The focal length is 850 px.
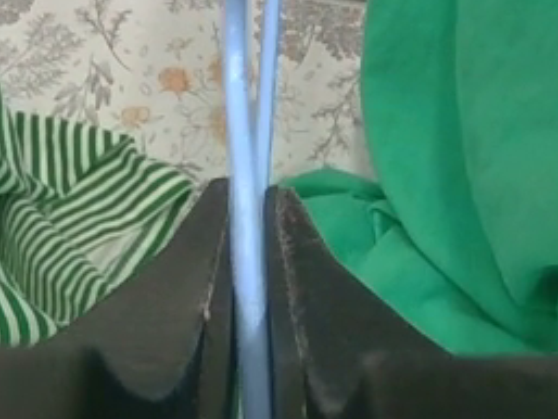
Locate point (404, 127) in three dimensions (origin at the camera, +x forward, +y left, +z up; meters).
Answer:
(0.467, -0.069, 0.046)

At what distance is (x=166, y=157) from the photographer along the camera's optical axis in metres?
0.53

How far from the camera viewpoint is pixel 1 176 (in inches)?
15.98

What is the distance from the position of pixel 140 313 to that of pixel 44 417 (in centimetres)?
5.0

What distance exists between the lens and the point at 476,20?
35.4 cm

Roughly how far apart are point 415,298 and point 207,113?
182 millimetres

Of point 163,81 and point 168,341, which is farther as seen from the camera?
point 163,81

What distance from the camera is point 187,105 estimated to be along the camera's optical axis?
547 mm

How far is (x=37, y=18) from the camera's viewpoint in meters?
0.57

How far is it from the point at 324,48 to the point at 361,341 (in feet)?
1.68

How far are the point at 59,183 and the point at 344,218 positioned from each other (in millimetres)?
169

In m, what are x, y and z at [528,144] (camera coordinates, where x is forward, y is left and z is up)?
(0.328, -0.096, 0.025)

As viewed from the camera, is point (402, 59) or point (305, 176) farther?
point (305, 176)

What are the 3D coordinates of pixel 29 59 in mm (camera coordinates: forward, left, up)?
(551, 165, 99)

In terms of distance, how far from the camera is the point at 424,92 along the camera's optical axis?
0.45 meters

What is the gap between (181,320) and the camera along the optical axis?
0.287ft

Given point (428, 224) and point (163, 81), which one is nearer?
point (428, 224)

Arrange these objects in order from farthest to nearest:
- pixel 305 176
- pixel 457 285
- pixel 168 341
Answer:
pixel 305 176, pixel 457 285, pixel 168 341

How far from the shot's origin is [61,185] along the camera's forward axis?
505 millimetres

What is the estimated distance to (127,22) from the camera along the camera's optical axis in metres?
0.57

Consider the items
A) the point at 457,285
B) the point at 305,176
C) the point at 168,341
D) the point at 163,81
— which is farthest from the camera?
the point at 163,81

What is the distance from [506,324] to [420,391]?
41.7cm

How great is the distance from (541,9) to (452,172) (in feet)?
0.52
